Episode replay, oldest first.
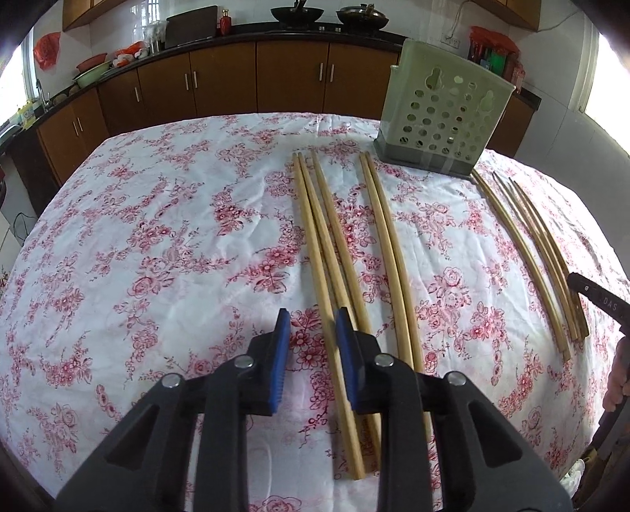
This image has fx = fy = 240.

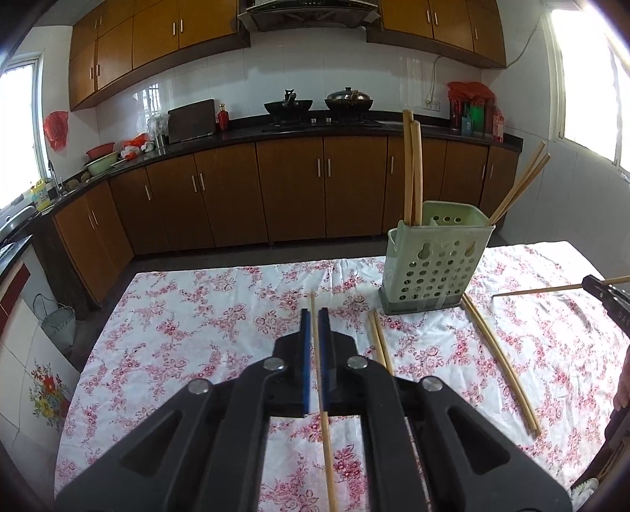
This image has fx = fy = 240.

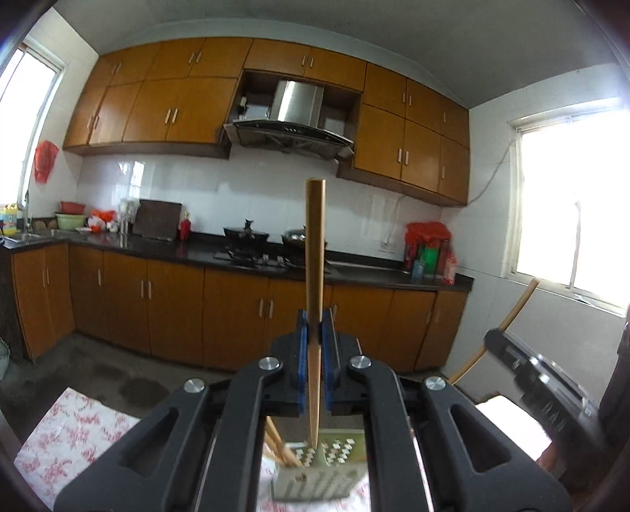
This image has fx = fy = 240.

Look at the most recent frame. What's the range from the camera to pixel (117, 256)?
113.4 centimeters
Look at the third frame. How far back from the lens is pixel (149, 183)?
162.0 centimeters
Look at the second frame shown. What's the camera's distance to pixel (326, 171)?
134.4 centimeters
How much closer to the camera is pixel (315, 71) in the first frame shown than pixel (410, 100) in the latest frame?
54.1 centimeters
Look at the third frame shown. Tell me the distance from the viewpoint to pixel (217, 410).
6.1 centimeters
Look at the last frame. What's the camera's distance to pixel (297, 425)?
106.2 centimeters
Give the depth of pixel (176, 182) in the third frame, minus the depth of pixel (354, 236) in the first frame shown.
149.3 centimeters
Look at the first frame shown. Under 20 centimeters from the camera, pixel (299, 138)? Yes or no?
no
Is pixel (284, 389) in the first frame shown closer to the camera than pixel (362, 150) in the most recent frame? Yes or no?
yes
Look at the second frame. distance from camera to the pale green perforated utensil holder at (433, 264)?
27.1 centimeters
